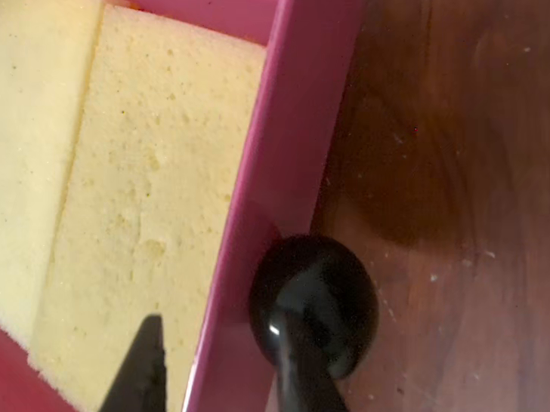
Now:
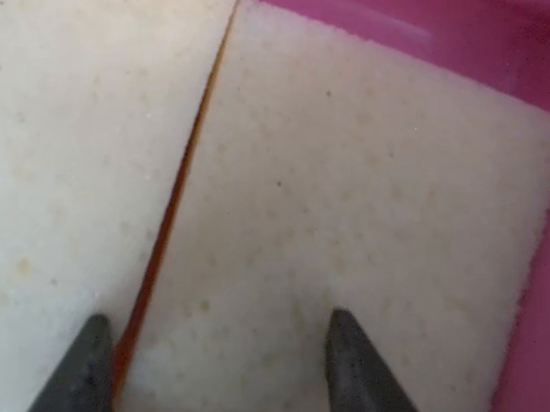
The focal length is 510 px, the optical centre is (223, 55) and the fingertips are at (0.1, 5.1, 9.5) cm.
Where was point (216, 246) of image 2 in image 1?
[96, 149]
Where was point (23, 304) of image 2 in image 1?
[23, 182]
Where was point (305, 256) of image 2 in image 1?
[136, 155]
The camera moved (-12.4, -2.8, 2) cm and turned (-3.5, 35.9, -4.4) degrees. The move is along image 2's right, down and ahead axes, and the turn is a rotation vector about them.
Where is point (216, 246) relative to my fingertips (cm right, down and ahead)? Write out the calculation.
In image 1: (96, 149)
Lens distortion: small
With the camera's turn undone = (96, 149) rotated by (3.5, -35.9, 4.4) degrees = (-388, 124)
Shift in x = -388 - 216 = -604 px
Pixels from centre = -388 - 223 = -611 px
Depth = (focal length · move right - pixels from centre · move ahead) / shift = (510 · (-12.4) - (-611) · 2) / (-604) = (-6324 - (-1222)) / (-604) = -5102 / (-604) = 8.4 cm
Right of the camera ≈ -0.1 cm
Down from the camera ≈ 2.9 cm
From the fingertips = (right, down, depth) - fingertips = (-0.1, 2.9, 8.4) - (0.1, 5.1, 9.5) = (-0.2, -2.2, -1.1) cm
Would the fingertips close on that exact spot? no
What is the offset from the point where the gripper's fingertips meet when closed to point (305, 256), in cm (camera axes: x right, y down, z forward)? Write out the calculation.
In image 1: (136, 155)
Lens distortion: small
With the camera's turn undone = (136, 155) rotated by (3.5, -35.9, 4.4) degrees = (-304, 130)
Shift in x = -304 - 305 = -609 px
Pixels from centre = -304 - 223 = -527 px
Depth = (focal length · move right - pixels from centre · move ahead) / shift = (510 · (-12.4) - (-527) · 2) / (-609) = (-6324 - (-1054)) / (-609) = -5270 / (-609) = 8.7 cm
Right of the camera ≈ 1.4 cm
Down from the camera ≈ 3.2 cm
From the fingertips = (right, down, depth) - fingertips = (1.4, 3.2, 8.7) - (0.1, 5.1, 9.5) = (1.3, -1.9, -0.8) cm
Would the fingertips close on that exact spot? no
